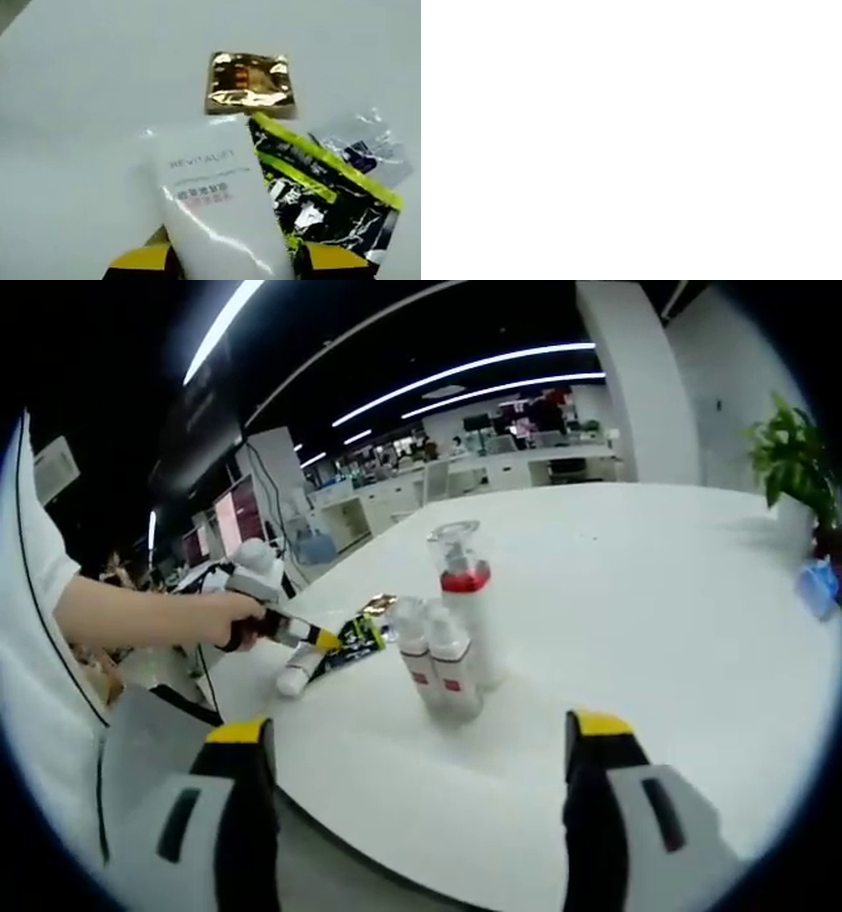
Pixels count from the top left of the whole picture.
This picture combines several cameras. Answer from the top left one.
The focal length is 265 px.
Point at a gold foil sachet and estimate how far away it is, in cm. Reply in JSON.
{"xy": [250, 81], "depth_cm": 19.8}
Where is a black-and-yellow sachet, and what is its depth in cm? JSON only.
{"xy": [329, 200], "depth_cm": 14.4}
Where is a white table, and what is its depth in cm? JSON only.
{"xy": [55, 138], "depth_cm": 16.0}
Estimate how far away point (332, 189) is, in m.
0.149
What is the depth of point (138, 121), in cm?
17.2
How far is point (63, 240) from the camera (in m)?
0.123
